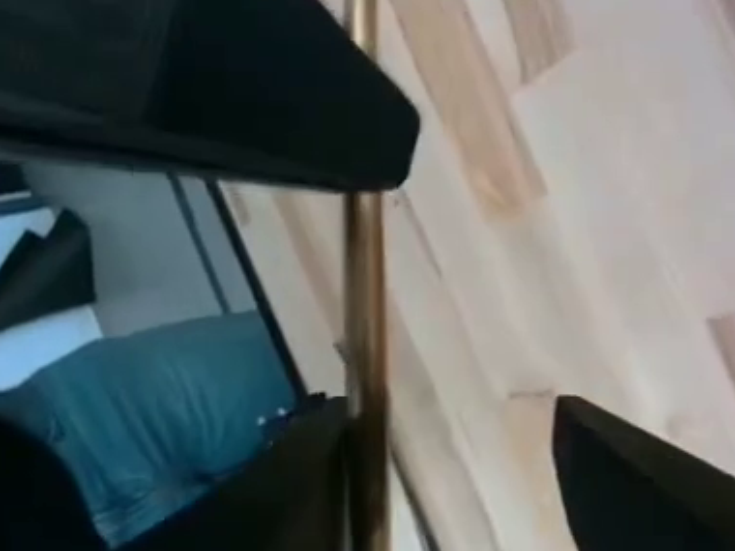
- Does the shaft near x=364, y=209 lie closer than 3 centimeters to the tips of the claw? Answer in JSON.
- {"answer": false}
